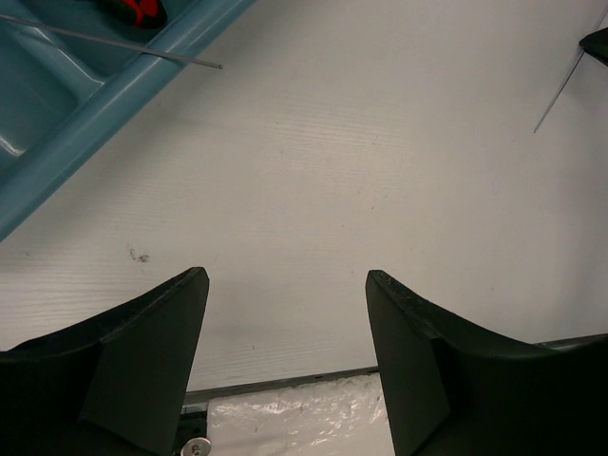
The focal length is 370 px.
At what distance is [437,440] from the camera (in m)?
0.077

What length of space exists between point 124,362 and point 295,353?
1.100 ft

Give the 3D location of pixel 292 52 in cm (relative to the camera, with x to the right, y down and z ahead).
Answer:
(-0.7, -16.2, 33.0)

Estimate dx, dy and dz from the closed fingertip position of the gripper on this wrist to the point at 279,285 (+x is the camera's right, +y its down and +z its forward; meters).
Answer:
(-0.015, 0.035, 0.226)

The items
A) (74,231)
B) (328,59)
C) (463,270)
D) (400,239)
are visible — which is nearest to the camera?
(74,231)

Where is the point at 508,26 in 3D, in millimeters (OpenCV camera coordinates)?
(235, -235, 414)

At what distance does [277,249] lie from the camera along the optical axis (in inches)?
14.39

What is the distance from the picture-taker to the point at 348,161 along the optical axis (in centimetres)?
37.5

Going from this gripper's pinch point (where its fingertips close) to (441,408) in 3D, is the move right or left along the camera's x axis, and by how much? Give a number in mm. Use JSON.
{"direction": "right", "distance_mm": 33}

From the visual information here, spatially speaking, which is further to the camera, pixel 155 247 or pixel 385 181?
pixel 385 181

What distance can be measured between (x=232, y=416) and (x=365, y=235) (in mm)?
236

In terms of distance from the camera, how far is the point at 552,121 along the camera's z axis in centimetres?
47.2

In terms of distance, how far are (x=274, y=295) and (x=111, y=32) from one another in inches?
10.18

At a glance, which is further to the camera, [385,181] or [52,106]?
[385,181]

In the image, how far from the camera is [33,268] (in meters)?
0.290

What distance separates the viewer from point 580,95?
48.2 centimetres

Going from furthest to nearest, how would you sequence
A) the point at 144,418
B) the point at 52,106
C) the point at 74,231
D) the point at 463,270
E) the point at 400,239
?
the point at 463,270 → the point at 400,239 → the point at 74,231 → the point at 52,106 → the point at 144,418

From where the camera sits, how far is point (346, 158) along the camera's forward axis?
0.373 m

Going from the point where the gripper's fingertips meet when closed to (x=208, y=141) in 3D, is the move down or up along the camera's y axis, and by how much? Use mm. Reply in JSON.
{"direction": "up", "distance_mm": 97}

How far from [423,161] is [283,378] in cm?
28.2

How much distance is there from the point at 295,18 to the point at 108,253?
0.259 meters

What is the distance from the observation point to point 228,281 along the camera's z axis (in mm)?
354

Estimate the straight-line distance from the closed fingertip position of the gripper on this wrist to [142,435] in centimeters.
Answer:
7.5

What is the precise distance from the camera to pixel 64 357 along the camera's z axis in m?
0.061

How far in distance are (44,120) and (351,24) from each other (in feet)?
0.886

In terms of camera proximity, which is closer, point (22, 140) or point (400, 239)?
point (22, 140)

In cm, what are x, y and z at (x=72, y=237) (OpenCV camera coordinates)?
(-18.3, 0.3, 29.6)
